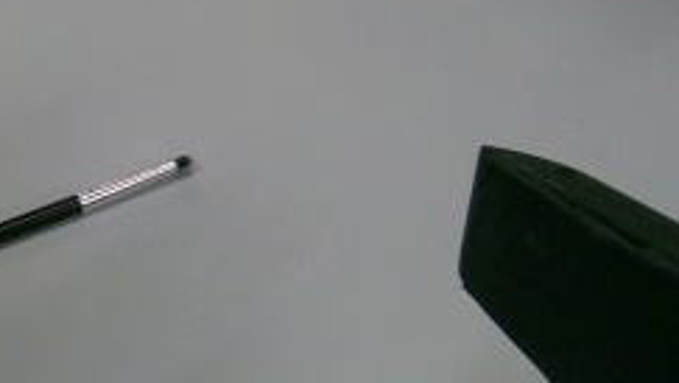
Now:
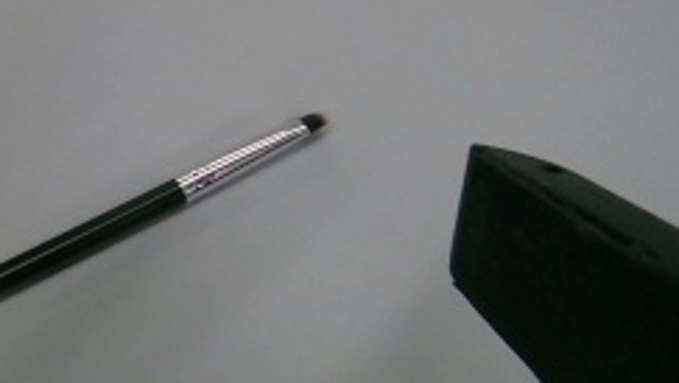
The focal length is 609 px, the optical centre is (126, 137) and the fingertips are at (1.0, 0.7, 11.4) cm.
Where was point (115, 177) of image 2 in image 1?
[34, 192]
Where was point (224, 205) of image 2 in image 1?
[111, 217]
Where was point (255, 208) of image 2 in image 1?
[133, 219]
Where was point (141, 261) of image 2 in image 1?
[44, 253]
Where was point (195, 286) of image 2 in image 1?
[80, 271]
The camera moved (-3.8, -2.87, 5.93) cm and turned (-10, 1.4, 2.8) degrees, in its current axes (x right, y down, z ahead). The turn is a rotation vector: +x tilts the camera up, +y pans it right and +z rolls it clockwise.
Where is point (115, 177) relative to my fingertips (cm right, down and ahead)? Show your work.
Match in image 1: (34, 192)
Lens distortion: small
With the camera's turn undone = (34, 192) rotated by (10, -1.4, -2.8) degrees = (19, 90)
Shift in x = 19 − 115 = -96 px
Pixels from centre = 19 − 126 = -107 px
Depth = (focal length × move right − pixels from centre × move ahead) / shift = (609 × (-3.8) − (-107) × 5.93) / (-96) = (-2314.2 − (-634.51)) / (-96) = -1679.69 / (-96) = 17.5 cm
Right of the camera = (x − centre x) × depth / focal length = (115 − 126) × 17.5 / 609 = -0.3 cm
Down from the camera = (y − centre y) × depth / focal length = (177 − 137) × 17.5 / 609 = 1.1 cm
Offset = (right, down, depth) − fingertips = (-0.3, 1.1, 17.5) − (1.0, 0.7, 11.4) = (-1.3, 0.4, 6.1) cm
Is that point where the fingertips would close? no
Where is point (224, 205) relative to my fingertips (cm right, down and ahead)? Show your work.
Match in image 1: (111, 217)
Lens distortion: small
With the camera's turn undone = (111, 217) rotated by (10, -1.4, -2.8) degrees = (98, 111)
Shift in x = 98 − 224 = -126 px
Pixels from centre = 98 − 126 = -28 px
Depth = (focal length × move right − pixels from centre × move ahead) / shift = (609 × (-3.8) − (-28) × 5.93) / (-126) = (-2314.2 − (-166.04)) / (-126) = -2148.16 / (-126) = 17.0 cm
Right of the camera = (x − centre x) × depth / focal length = (224 − 126) × 17.0 / 609 = 2.7 cm
Down from the camera = (y − centre y) × depth / focal length = (205 − 137) × 17.0 / 609 = 1.9 cm
Offset = (right, down, depth) − fingertips = (2.7, 1.9, 17.0) − (1.0, 0.7, 11.4) = (1.7, 1.2, 5.6) cm
Is that point where the fingertips would close? no
